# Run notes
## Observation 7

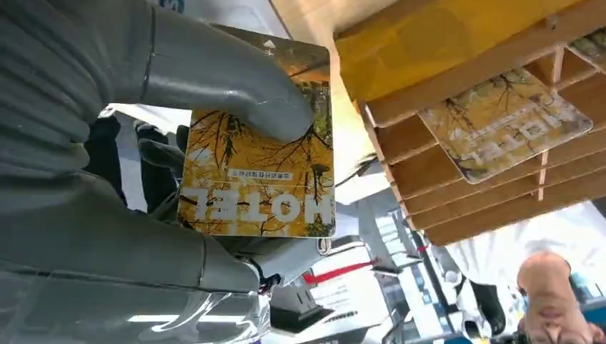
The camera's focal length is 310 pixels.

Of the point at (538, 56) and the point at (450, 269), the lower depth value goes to the point at (538, 56).
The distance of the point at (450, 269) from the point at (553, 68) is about 1.792 m.
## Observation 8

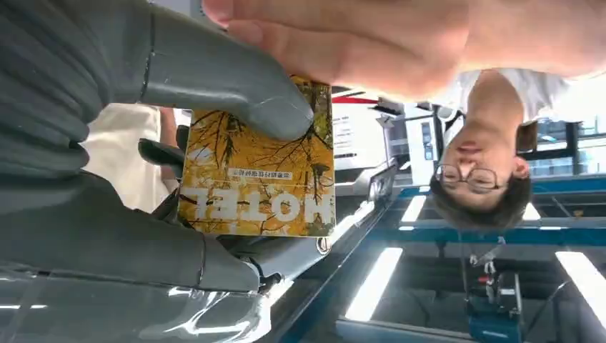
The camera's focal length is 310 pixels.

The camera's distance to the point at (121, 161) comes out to 0.827 m.
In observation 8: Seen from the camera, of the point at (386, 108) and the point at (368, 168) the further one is the point at (368, 168).
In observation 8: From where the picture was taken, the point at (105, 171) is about 0.781 m away.
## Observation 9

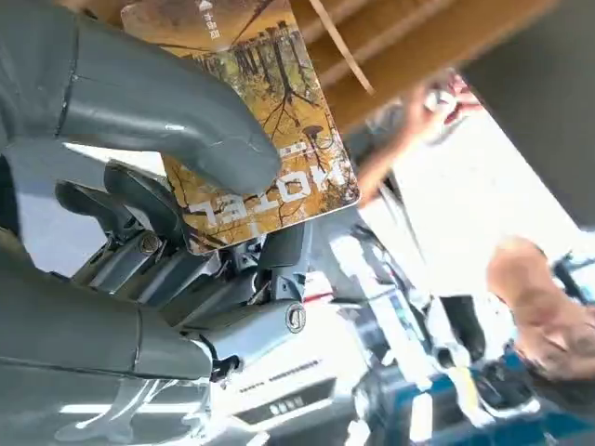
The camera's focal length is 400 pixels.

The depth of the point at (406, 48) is 0.196 m.
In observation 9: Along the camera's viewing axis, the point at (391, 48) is 0.197 m out.
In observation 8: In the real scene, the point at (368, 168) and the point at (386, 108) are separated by 4.368 m, point to point.
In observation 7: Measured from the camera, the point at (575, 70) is 0.167 m away.
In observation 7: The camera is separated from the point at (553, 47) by 0.148 m.
